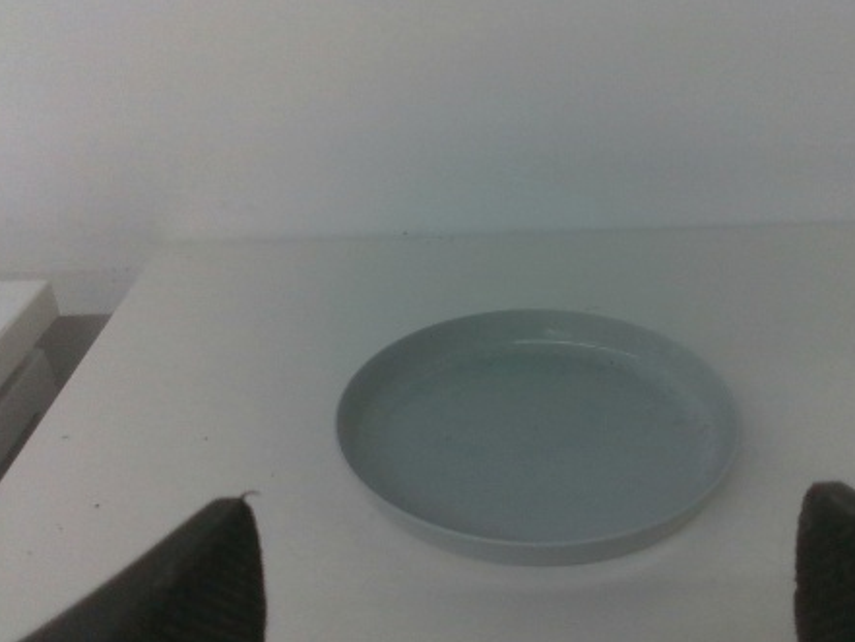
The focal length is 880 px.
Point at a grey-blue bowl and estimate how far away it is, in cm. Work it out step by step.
Location: (541, 431)
Opposite edges: (338, 437), (735, 437)
Span in pixels = 735 - 338 = 397 px
True span ≈ 18.1 cm
Distance from the camera = focal length × true span / span in pixels = 880 × 18.1 / 397 = 40.1 cm
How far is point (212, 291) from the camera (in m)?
0.559
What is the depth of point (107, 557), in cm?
35.4
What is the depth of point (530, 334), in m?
0.484
